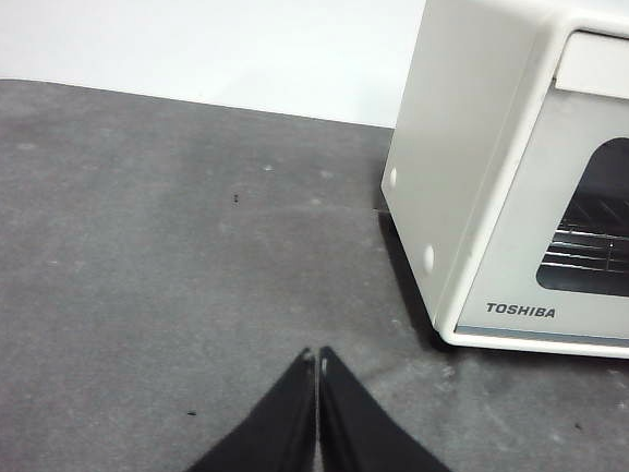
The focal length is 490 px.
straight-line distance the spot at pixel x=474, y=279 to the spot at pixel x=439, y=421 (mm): 81
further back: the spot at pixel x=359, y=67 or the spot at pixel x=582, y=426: spot at pixel x=359, y=67
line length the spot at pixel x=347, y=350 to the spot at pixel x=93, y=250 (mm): 196
